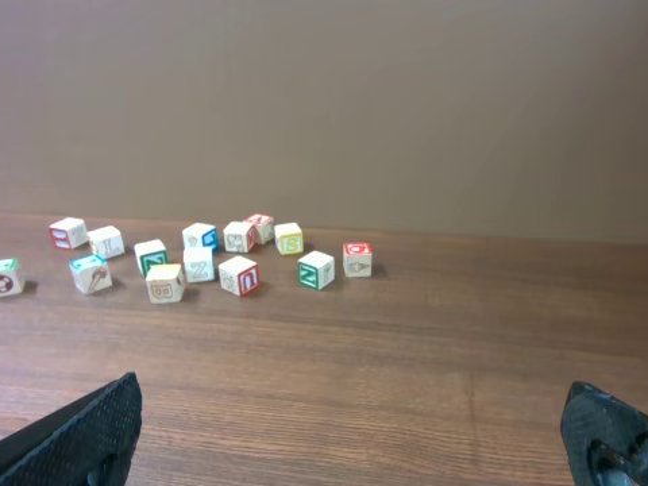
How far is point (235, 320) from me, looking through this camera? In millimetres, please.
~440 mm
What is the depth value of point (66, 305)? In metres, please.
~0.468 m
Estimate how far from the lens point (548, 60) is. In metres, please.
~0.504 m
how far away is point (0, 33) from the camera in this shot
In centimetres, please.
~58.9 cm
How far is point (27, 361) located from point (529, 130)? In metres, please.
~0.594 m
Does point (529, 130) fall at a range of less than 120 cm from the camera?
Yes
